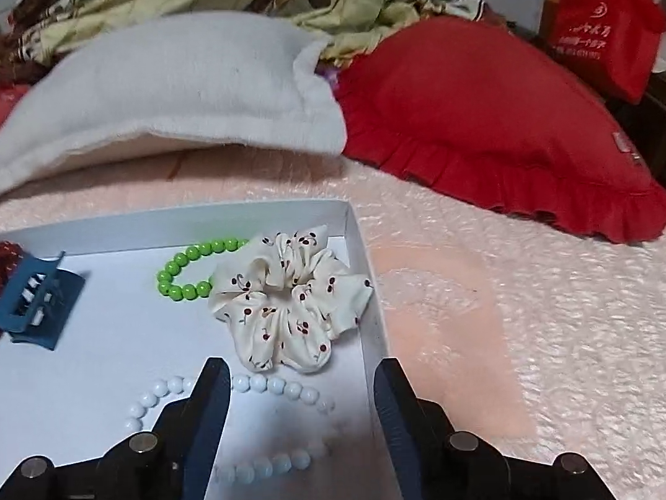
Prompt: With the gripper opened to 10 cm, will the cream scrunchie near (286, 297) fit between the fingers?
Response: Yes.

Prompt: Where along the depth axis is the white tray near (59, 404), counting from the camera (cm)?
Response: About 19.3 cm.

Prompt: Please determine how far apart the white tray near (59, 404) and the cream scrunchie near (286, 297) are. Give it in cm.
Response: About 15.6 cm.

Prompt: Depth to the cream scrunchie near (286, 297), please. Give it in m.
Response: About 0.205 m.

